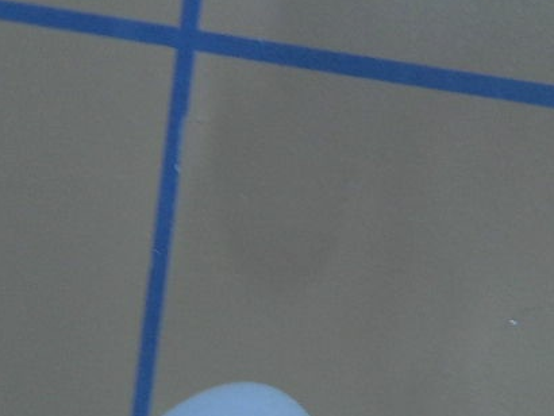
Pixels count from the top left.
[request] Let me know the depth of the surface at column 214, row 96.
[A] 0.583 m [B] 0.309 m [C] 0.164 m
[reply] B
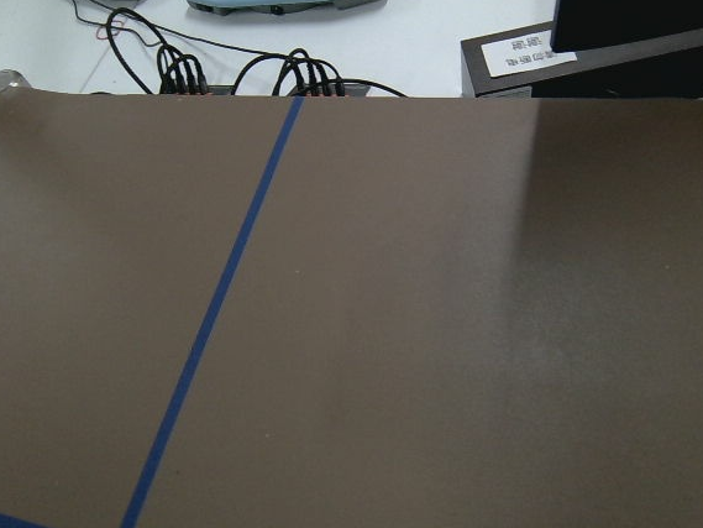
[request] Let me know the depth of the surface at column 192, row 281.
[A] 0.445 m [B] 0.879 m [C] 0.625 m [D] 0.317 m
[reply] A
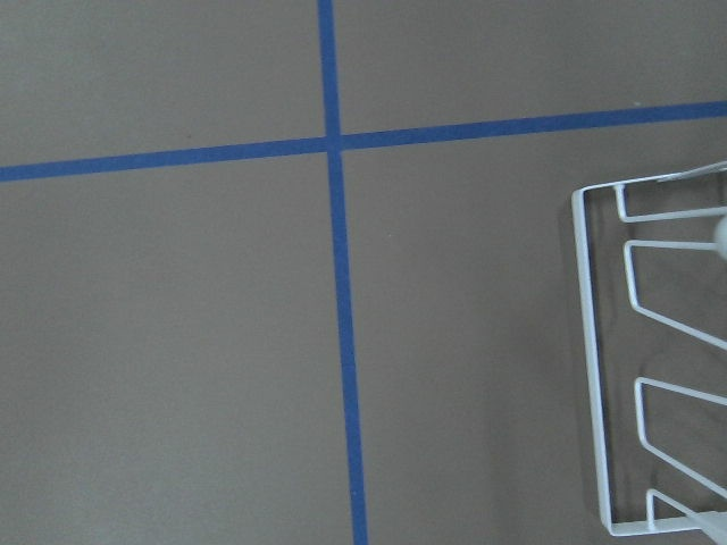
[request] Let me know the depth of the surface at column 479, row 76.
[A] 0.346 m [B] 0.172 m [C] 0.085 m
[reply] A
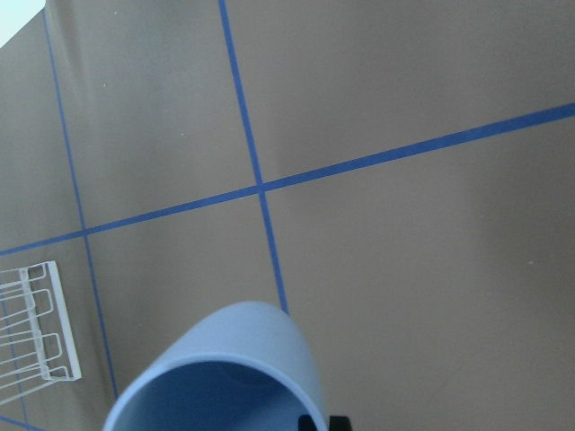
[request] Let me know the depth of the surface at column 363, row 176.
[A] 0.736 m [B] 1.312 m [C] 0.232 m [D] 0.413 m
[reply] D
